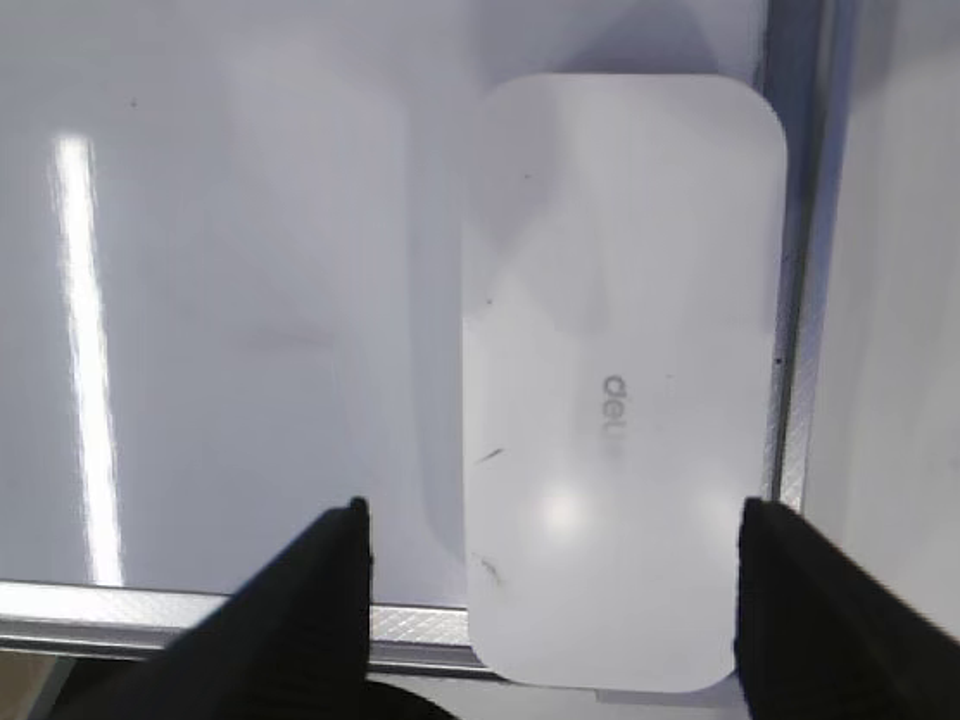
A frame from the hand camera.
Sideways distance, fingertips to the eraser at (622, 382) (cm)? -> right by 1.5
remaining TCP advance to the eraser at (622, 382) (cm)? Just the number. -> 5.0
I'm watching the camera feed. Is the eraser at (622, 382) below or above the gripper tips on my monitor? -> above
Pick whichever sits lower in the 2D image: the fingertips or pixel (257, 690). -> pixel (257, 690)
